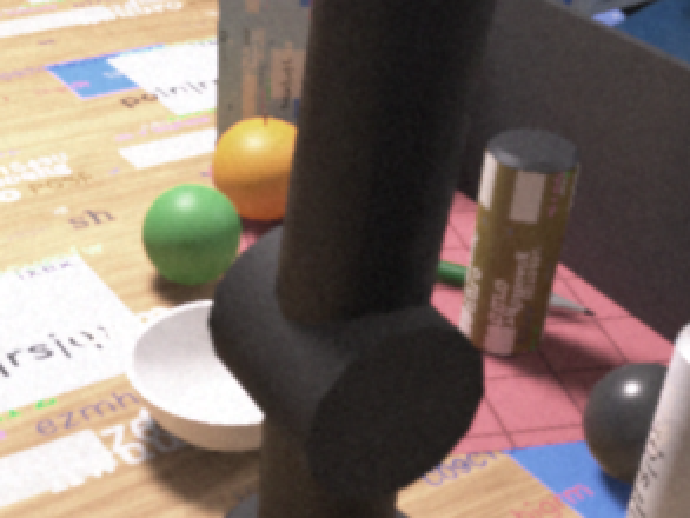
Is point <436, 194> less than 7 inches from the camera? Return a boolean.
false
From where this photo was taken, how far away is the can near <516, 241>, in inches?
28.0
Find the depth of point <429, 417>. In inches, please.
18.5
